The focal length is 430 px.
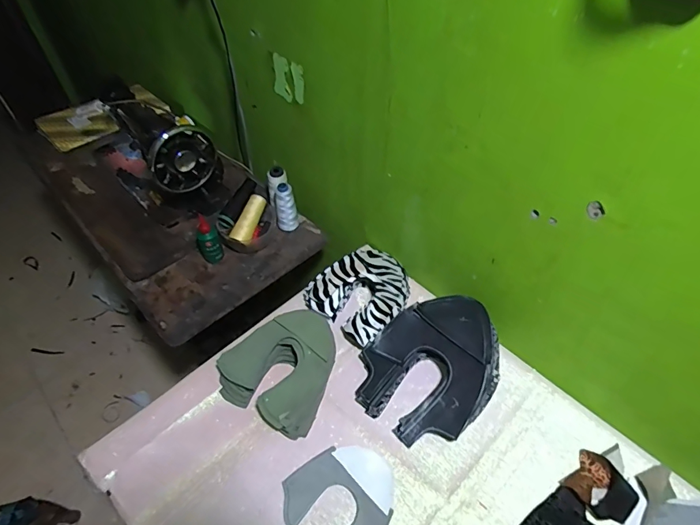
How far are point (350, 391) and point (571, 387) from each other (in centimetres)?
36.1

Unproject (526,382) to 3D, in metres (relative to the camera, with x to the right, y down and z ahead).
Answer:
(0.296, 0.202, 0.717)

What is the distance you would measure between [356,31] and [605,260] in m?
0.47

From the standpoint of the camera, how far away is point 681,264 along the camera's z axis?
465 mm

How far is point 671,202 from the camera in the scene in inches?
17.27

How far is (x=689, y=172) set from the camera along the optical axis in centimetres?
41.2

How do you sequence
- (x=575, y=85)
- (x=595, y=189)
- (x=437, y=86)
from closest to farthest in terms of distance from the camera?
(x=575, y=85) → (x=595, y=189) → (x=437, y=86)

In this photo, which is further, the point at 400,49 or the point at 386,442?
the point at 386,442

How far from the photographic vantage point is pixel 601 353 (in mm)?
631

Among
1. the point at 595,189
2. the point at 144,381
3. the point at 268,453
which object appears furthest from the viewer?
the point at 144,381

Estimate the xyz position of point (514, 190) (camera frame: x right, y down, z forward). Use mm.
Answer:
(220, -97, 571)

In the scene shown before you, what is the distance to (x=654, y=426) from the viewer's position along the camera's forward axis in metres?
0.62

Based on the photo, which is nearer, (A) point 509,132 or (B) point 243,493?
(A) point 509,132

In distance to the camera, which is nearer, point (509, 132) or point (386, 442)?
point (509, 132)

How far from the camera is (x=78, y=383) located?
1591 millimetres

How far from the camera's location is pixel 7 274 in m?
2.03

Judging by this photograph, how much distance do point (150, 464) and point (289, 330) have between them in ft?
0.94

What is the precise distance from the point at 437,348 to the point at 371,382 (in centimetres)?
12.2

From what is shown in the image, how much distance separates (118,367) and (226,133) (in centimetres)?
103.2

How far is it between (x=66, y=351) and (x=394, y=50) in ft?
5.61

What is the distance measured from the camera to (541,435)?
0.67m

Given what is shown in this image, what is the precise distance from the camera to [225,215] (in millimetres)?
897

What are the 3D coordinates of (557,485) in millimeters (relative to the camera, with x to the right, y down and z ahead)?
(303, 324, 620)
